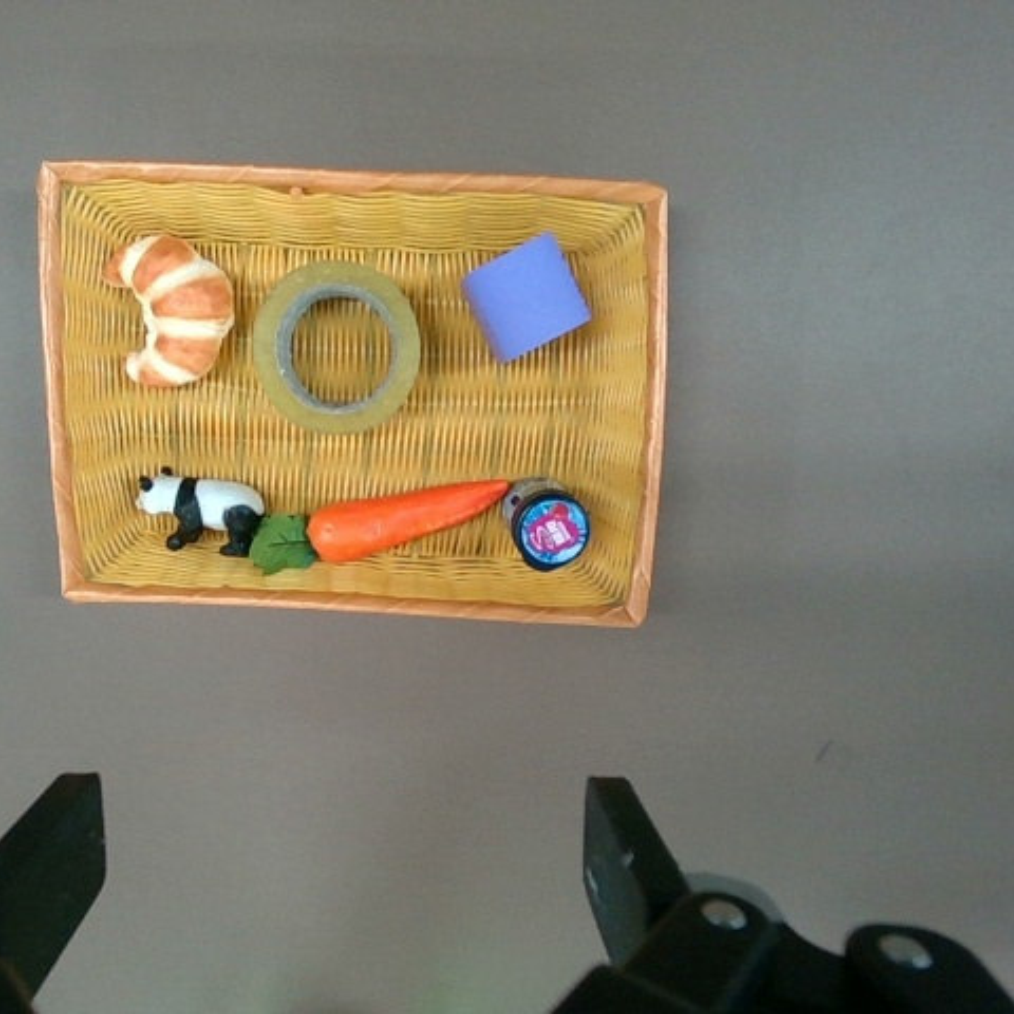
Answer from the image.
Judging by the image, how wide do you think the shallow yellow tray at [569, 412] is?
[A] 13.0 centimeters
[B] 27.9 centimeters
B
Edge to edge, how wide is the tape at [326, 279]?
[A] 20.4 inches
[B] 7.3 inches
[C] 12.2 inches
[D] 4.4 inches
D
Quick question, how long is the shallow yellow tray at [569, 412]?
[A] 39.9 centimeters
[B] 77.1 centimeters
A
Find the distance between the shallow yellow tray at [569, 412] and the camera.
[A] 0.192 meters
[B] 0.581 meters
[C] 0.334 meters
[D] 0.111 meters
B
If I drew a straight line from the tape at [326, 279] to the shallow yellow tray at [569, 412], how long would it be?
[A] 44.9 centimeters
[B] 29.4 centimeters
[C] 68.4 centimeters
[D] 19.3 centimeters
D
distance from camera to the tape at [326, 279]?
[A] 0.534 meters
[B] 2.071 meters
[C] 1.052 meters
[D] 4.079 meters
A
